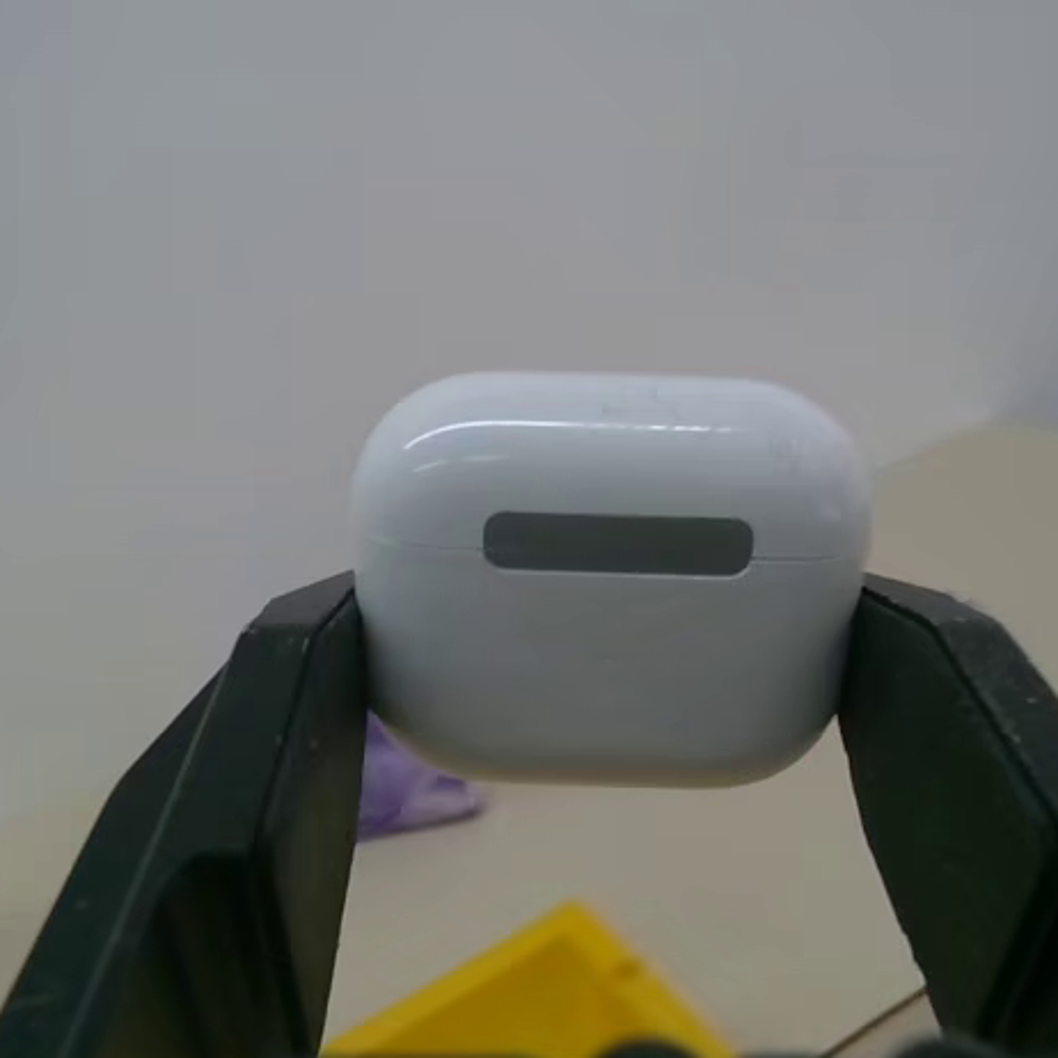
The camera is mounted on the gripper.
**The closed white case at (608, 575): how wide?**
Around 4.8 centimetres

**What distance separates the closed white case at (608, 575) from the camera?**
Around 8.4 centimetres

